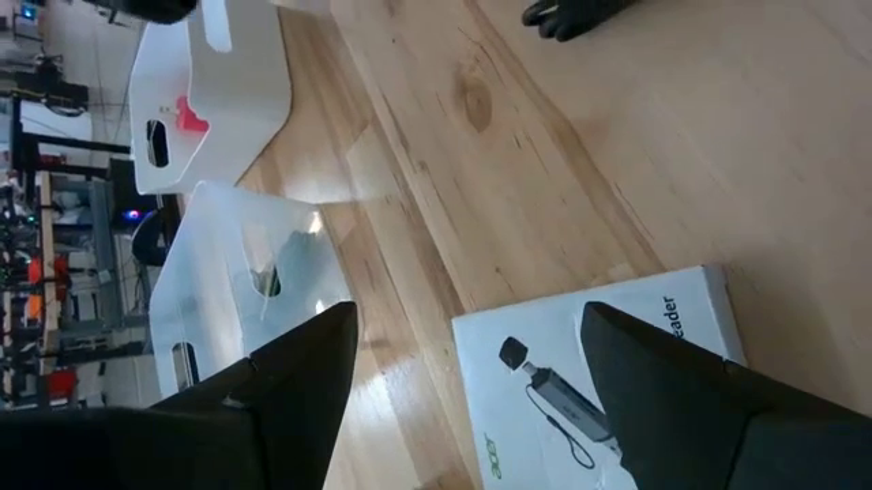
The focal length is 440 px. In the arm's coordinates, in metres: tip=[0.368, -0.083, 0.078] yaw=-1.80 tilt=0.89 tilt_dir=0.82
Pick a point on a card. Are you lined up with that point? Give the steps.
Card: at (556, 350)
Where the gripper would land if it went straight down: (637, 305)
Offset right in the image: about -0.025 m
Offset up in the image: about -0.019 m
Image right, in the arm's axes = (cos(yaw), sin(yaw)) = (cos(-1.80), sin(-1.80)) = (-0.227, -0.974)
Image up, in the arm's axes = (-sin(yaw), cos(yaw)) = (0.974, -0.227)
Move = offset right * image right + offset up * image up = -0.025 * (-0.227, -0.974) + (-0.019) * (0.974, -0.227) = (-0.013, 0.029) m
New position = tip + move = (0.368, -0.083) + (-0.013, 0.029) = (0.355, -0.054) m
Length of the move = sqrt((-0.013)^2 + 0.029^2) = 0.032 m
Lined up (within 0.02 m)? 0.032 >= 0.02, so no
